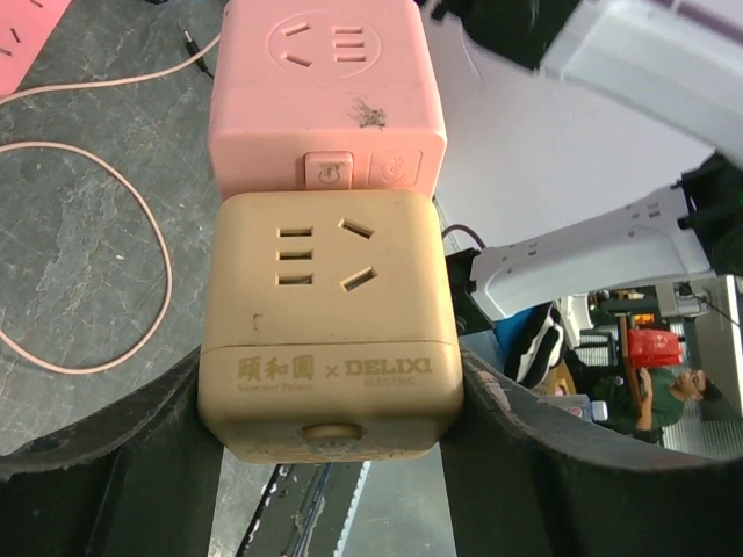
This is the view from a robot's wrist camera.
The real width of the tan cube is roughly 5.3 cm.
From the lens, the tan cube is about 10.7 cm away.
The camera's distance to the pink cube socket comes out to 12.4 cm.
